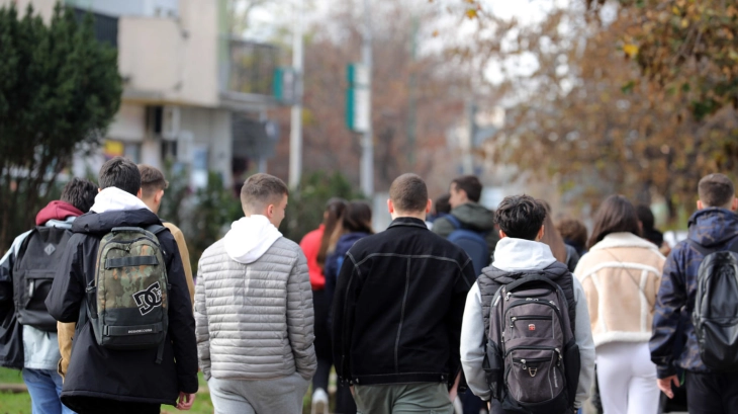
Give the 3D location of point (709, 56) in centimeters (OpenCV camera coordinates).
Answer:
(349, -154, 1969)

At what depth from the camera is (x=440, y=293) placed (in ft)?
36.5

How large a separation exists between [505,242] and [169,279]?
180 centimetres

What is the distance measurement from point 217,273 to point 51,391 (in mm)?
1700

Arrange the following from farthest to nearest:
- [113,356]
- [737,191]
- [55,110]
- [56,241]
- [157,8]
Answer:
[157,8] → [737,191] → [55,110] → [56,241] → [113,356]

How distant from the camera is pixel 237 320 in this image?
10.6 m

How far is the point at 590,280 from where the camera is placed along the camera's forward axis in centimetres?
1362

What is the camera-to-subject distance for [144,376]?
388 inches

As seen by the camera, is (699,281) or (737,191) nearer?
(699,281)

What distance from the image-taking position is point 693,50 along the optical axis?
19.5 metres

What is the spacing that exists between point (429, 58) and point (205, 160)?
31982 mm

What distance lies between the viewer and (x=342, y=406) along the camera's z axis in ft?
57.6

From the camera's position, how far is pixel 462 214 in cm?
1577

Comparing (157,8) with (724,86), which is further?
(157,8)

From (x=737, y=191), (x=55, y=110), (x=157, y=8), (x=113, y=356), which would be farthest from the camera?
(x=157, y=8)

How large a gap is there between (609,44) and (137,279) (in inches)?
1052

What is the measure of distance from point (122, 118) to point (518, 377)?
32.3 metres

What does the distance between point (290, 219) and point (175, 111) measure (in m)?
10.9

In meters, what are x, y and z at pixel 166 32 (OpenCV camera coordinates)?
(-4.34, -3.72, 41.09)

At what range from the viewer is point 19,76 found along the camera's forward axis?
62.1 feet

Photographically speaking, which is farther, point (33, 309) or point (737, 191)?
point (737, 191)

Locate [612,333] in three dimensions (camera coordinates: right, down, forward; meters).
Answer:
(1.67, 0.87, 13.17)

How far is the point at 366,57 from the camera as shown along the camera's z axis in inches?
2498
